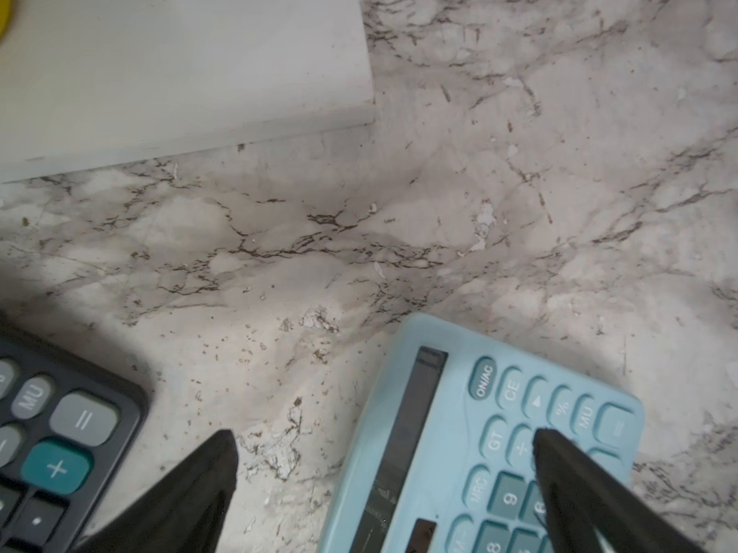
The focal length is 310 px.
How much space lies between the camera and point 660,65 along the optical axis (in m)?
0.166

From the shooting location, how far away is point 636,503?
6.6 centimetres

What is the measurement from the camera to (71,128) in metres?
0.137

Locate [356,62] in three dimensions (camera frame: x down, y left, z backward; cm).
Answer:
(-9.2, 0.5, -14.2)

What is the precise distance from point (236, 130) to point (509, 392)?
0.544 ft

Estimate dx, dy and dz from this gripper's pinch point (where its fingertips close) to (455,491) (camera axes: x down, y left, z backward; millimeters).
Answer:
(36, -34, -36)

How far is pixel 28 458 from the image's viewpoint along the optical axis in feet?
0.433

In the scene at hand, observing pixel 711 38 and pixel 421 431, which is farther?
pixel 711 38

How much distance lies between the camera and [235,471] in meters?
0.101

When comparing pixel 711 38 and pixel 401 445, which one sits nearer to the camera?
pixel 401 445

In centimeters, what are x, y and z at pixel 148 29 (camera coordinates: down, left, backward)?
(-10.1, 9.7, -13.8)

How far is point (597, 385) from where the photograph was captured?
0.478 ft

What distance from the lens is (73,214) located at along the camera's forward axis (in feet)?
0.494

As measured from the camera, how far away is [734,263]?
6.60 inches

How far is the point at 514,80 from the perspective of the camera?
16.2 cm

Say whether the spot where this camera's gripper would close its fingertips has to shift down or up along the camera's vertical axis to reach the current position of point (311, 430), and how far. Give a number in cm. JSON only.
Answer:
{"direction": "down", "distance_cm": 2.2}

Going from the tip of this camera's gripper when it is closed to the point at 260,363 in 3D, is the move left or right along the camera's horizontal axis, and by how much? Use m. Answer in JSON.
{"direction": "left", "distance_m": 0.057}

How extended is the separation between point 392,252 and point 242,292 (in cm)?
7.7

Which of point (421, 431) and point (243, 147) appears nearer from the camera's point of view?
point (421, 431)

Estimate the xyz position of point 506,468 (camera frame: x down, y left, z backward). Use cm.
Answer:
(8.0, -6.2, -13.6)

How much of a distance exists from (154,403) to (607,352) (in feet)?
0.766

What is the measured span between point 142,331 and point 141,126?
0.088 metres

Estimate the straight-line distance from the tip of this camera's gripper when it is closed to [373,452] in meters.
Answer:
0.035

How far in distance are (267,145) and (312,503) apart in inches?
6.63

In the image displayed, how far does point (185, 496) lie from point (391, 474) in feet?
0.257
